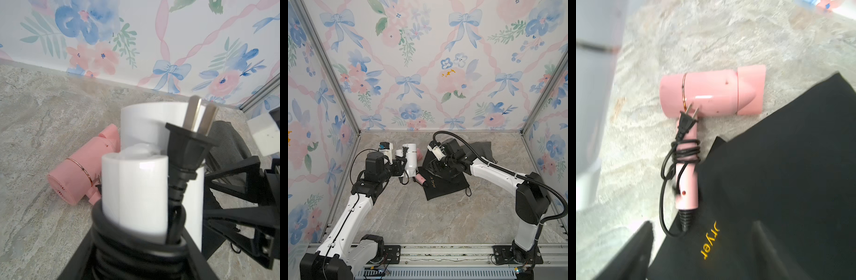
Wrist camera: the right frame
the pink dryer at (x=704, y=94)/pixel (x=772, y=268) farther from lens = The pink dryer at (x=704, y=94).
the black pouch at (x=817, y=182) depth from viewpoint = 21 cm.
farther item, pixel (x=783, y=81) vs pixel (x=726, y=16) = Pixel (x=726, y=16).
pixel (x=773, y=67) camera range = 28 cm.
